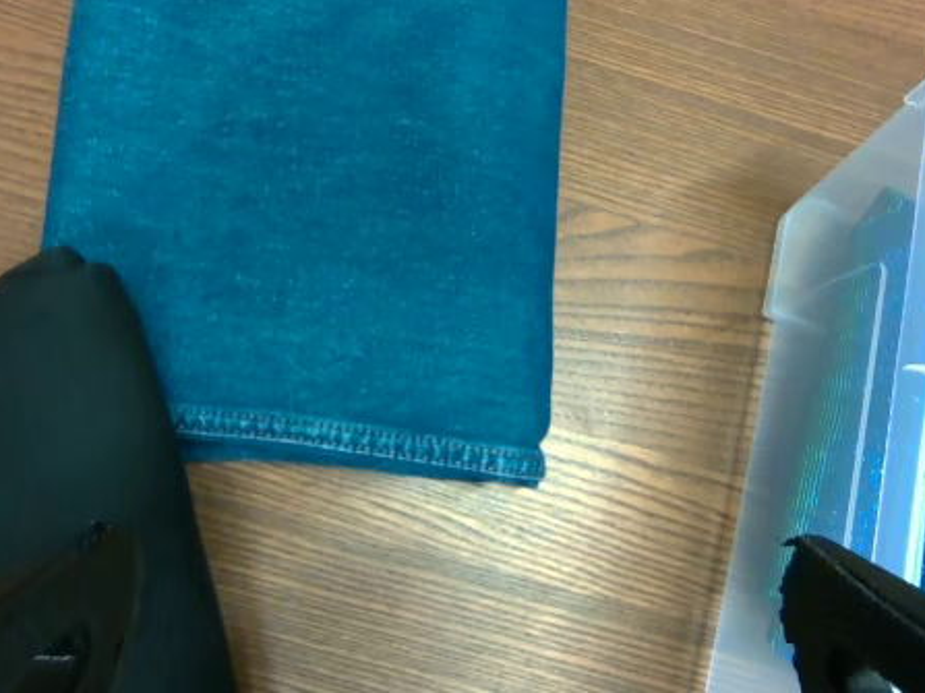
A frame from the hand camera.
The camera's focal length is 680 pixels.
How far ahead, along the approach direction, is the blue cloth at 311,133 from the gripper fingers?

228 mm

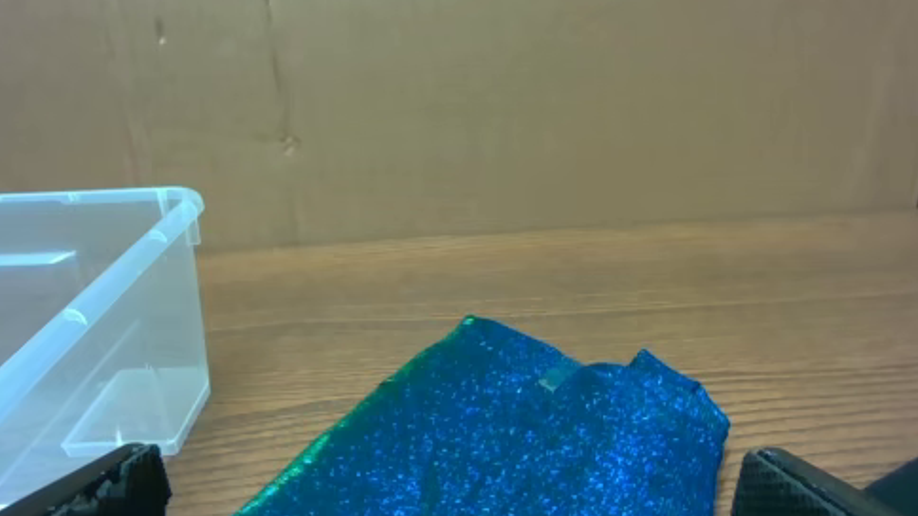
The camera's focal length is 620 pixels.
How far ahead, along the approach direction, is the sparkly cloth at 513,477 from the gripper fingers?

148 mm

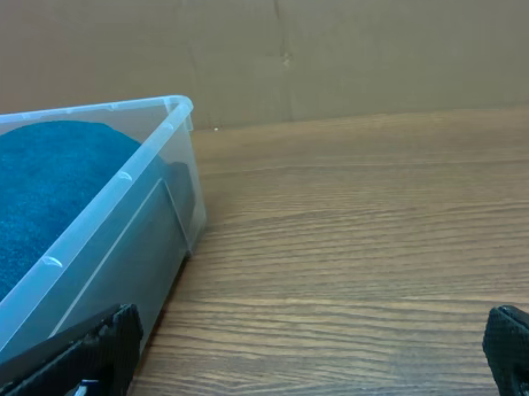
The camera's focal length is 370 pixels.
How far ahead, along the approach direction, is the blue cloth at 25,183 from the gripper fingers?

169 mm

